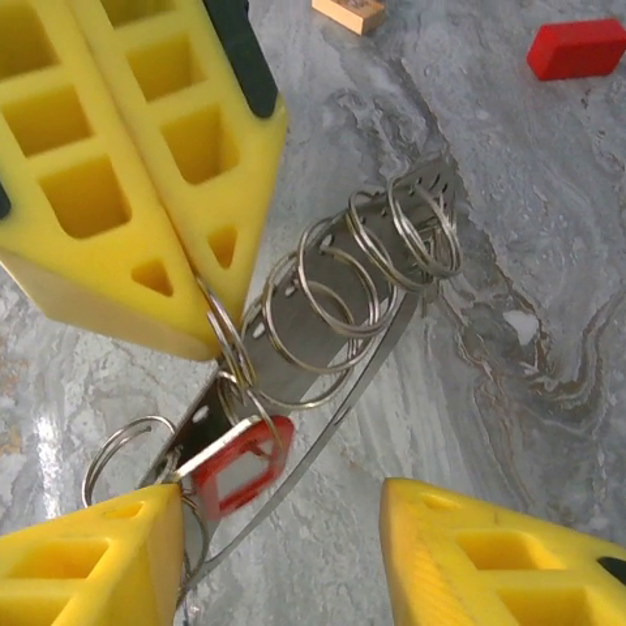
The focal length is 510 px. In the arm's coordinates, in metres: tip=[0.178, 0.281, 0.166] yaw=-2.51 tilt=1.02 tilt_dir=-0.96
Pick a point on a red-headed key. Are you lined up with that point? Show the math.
Red-headed key: at (235, 462)
Where the gripper would land, going straight down: (276, 585)
Offset right in the image ~ -0.009 m
Offset up in the image ~ 0.009 m
Image right, in the arm's axes = (cos(yaw), sin(yaw)) = (cos(-2.51), sin(-2.51)) = (-0.807, -0.590)
Image up, in the arm's axes = (-sin(yaw), cos(yaw)) = (0.590, -0.807)
Move = offset right * image right + offset up * image up = -0.009 * (-0.807, -0.590) + 0.009 * (0.590, -0.807) = (0.013, -0.002) m
New position = tip + move = (0.178, 0.281) + (0.013, -0.002) = (0.191, 0.279) m
Distance to move = sqrt(0.013**2 + (-0.002)**2) = 0.013 m
Lined up (within 0.02 m)? 0.013 < 0.02, so yes
